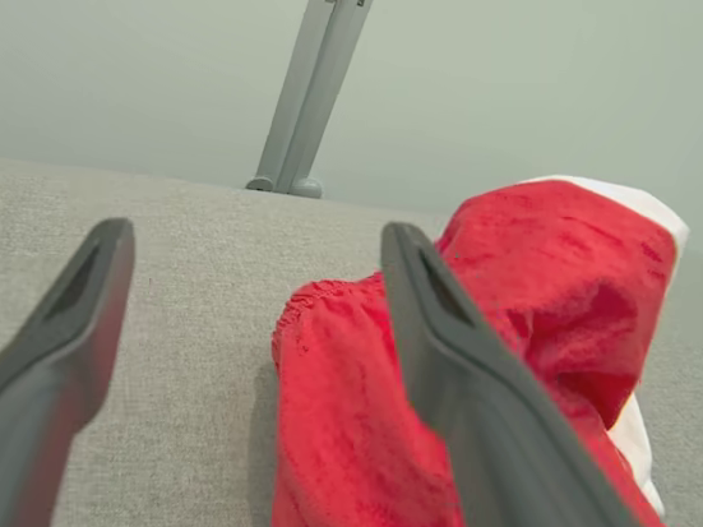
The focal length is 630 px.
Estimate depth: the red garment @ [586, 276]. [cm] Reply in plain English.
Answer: Somewhere near 20.3 centimeters.
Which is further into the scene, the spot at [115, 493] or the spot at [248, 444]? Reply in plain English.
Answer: I'd go with the spot at [248, 444].
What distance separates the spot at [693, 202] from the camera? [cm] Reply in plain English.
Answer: It's about 104.4 centimeters away.
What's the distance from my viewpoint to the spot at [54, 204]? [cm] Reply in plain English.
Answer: About 33.8 centimeters from the camera.
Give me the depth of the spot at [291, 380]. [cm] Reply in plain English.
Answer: Roughly 22.5 centimeters from the viewpoint.
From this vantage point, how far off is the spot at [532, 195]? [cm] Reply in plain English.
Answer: Around 23.2 centimeters.
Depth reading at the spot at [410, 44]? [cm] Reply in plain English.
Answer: Close to 74.2 centimeters.
